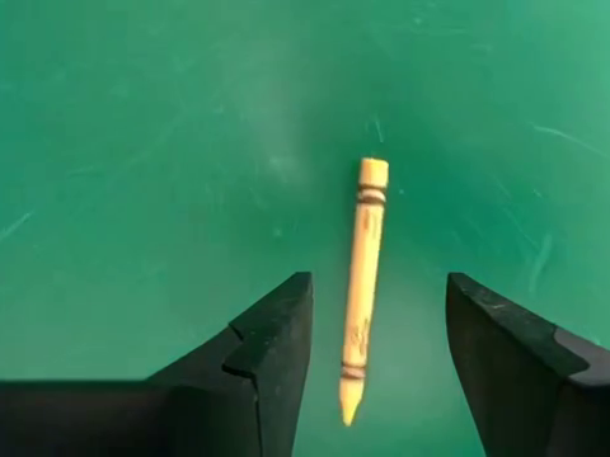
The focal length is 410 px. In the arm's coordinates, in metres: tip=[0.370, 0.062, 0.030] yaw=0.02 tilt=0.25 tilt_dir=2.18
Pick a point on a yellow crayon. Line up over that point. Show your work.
Yellow crayon: at (374, 166)
Where the gripper would land: (391, 267)
Gap right in the image ≈ -0.005 m
Gap up in the image ≈ 0.033 m
Image right, in the arm's axes = (cos(yaw), sin(yaw)) = (cos(0.02), sin(0.02)) = (1.000, 0.020)
Image up, in the arm's axes = (-sin(yaw), cos(yaw)) = (-0.020, 1.000)
Move = gap right · image right + gap up · image up = -0.005 · (1.000, 0.020) + 0.033 · (-0.020, 1.000) = (-0.006, 0.033) m
Target = tip + move = (0.370, 0.062) + (-0.006, 0.033) = (0.364, 0.095) m
Length of the move = √((-0.006)² + 0.033²) = 0.034 m
Already lined up (within 0.02 m)? 0.034 ≥ 0.02, so no
